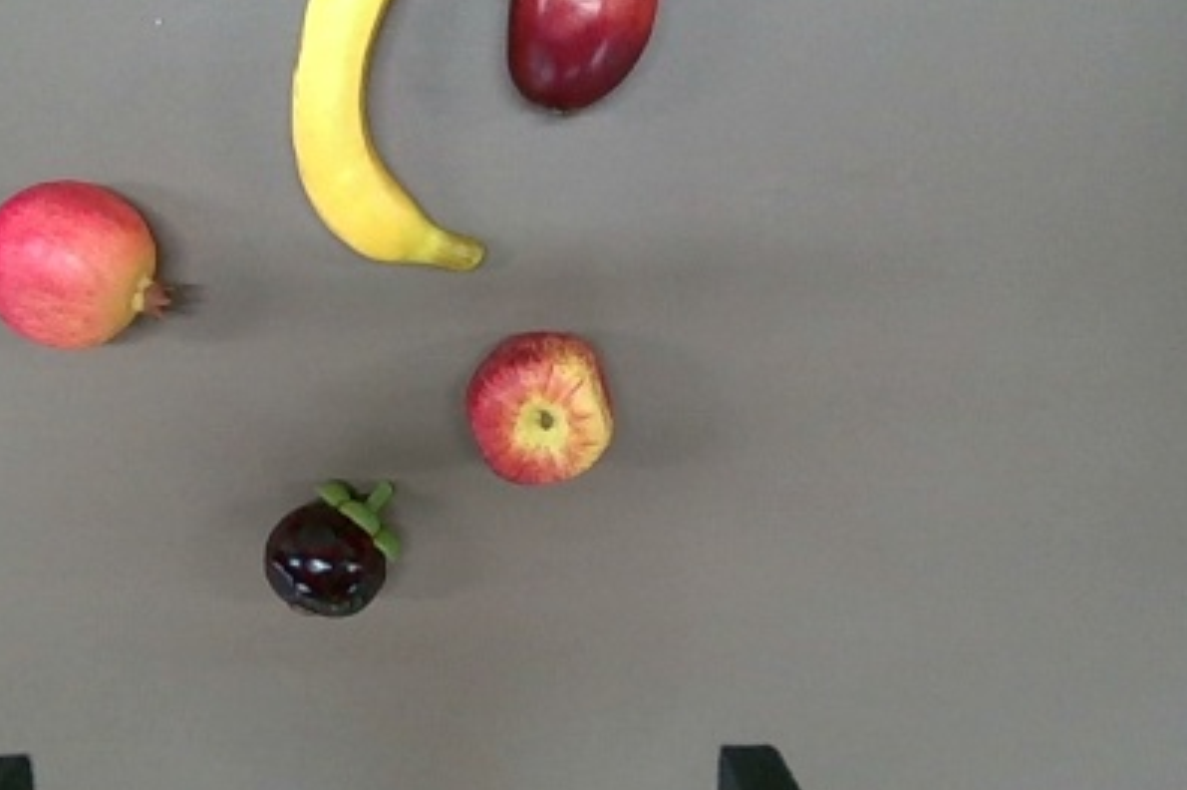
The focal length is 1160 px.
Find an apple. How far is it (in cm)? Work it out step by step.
Position in the image: (539, 387)
Edges: (539, 333), (539, 483)
Apparent size = 483 - 333 = 150 px
Actual size ≈ 6.9 cm
Distance = focal length × actual size / apparent size = 1160 × 6.9 / 150 = 53.4 cm
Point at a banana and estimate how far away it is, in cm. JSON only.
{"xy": [360, 198], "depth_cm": 53.2}
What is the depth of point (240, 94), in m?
0.55
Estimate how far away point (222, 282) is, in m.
0.58
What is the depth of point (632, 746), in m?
0.65
